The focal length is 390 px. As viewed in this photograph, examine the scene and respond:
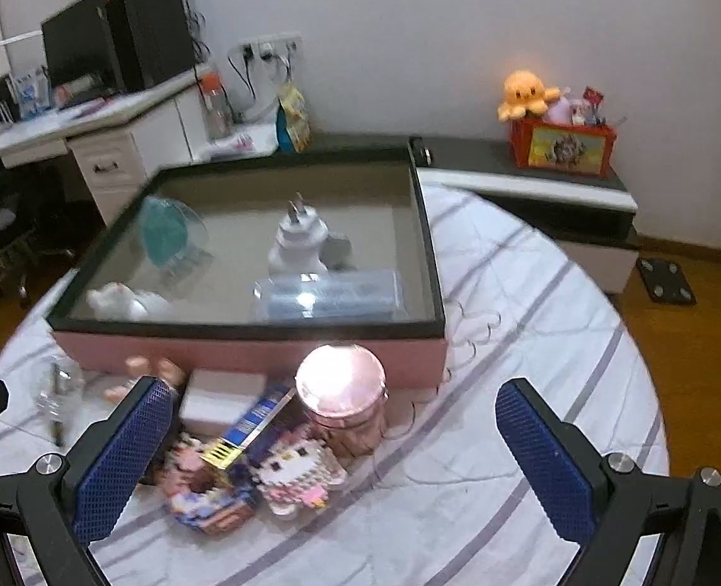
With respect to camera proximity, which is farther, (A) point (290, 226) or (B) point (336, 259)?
(B) point (336, 259)

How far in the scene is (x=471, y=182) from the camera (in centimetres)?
102.8

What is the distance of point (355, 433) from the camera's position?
193 mm

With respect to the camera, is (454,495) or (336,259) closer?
(454,495)

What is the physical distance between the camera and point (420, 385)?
0.770ft

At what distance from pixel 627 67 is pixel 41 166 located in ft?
8.343

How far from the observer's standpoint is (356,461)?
0.203m

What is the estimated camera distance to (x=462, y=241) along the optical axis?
0.336 metres

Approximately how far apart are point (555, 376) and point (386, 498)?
133 mm

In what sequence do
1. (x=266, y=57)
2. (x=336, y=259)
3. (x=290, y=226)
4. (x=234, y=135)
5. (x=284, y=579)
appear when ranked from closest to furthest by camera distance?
(x=284, y=579) < (x=290, y=226) < (x=336, y=259) < (x=266, y=57) < (x=234, y=135)

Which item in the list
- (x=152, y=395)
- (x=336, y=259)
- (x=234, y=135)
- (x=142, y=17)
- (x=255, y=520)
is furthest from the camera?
(x=234, y=135)

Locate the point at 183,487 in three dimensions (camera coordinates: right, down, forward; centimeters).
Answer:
(-9.2, 10.5, 17.3)

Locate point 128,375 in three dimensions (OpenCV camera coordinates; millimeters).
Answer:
(-171, 64, 249)

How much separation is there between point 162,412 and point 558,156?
1.244 meters

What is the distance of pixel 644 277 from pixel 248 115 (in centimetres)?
169.4

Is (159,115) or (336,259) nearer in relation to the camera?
(336,259)

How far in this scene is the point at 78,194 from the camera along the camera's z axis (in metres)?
1.816

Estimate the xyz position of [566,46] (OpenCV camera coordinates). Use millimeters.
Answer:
(703, -794, 966)

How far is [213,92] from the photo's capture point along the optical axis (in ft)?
3.901

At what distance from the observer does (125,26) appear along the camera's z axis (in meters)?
0.840

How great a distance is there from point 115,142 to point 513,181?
1179mm

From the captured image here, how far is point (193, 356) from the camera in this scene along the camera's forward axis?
22.4cm

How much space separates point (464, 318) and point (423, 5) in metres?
1.179
